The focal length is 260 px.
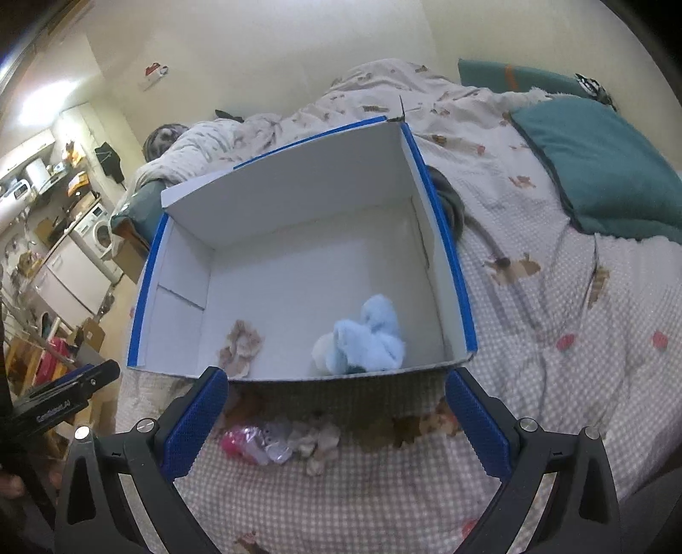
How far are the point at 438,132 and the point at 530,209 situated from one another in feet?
1.352

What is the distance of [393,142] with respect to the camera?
0.803 ft

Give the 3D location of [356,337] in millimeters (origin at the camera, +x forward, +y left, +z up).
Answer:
(189, -13, -30)

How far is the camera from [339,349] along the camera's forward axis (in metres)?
0.202

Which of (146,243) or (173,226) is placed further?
(146,243)

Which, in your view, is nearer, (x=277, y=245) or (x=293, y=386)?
(x=293, y=386)

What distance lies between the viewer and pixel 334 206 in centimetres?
33.6

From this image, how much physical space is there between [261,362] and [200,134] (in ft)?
3.620

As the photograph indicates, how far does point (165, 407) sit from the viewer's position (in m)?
0.284

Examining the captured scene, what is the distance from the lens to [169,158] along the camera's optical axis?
2.125ft

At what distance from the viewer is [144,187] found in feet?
1.801

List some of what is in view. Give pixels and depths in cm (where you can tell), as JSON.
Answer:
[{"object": "teal pillow", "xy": [596, 162]}, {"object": "beige scrunchie", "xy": [241, 345], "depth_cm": 30.4}, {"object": "checked bedspread", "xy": [553, 341], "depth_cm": 19.8}]

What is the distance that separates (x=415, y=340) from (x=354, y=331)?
96mm

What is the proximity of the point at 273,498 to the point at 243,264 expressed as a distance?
1.025 ft

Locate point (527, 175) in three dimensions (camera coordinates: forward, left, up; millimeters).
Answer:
(359, -352, 224)

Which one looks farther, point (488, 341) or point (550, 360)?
point (488, 341)

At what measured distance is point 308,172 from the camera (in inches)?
11.10

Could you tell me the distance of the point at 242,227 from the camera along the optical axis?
14.29 inches
